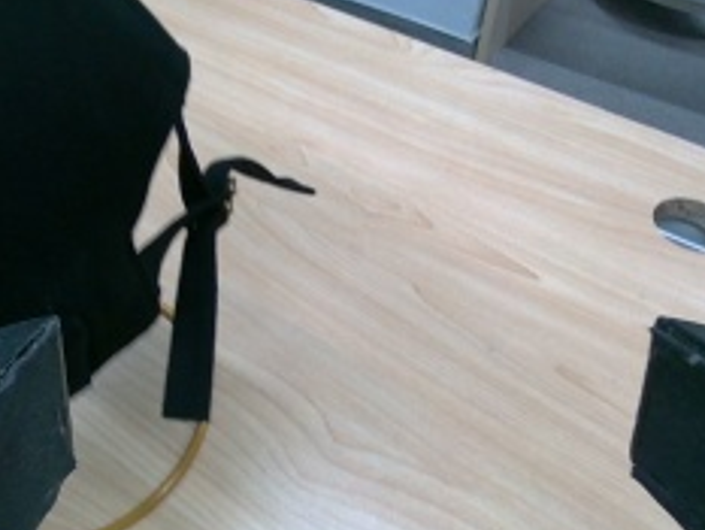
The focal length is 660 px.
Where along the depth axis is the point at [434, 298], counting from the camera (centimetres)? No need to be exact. Around 39 centimetres.
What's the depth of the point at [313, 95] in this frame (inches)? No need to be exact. Around 20 inches.
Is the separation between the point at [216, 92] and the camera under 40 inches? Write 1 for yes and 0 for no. 1
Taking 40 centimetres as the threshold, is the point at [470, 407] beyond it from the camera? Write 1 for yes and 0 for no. 0
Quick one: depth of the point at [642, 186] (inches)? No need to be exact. Around 18 inches.
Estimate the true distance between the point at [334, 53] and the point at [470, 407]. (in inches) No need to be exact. Around 13 inches.
